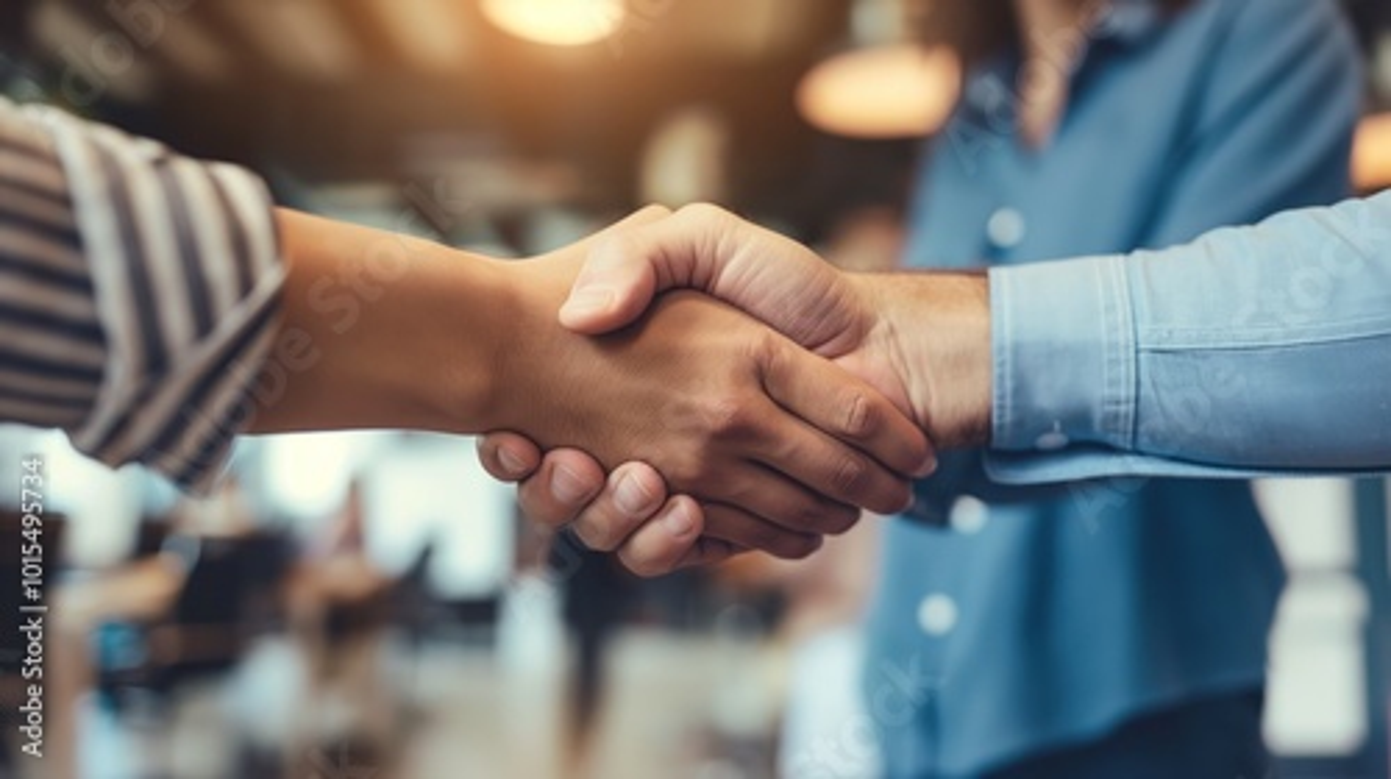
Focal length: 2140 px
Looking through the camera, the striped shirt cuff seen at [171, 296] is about 32.0 in away.
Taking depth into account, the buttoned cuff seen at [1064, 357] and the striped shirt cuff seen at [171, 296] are 14.7 in apart.
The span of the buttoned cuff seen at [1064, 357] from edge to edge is 3.2 in.
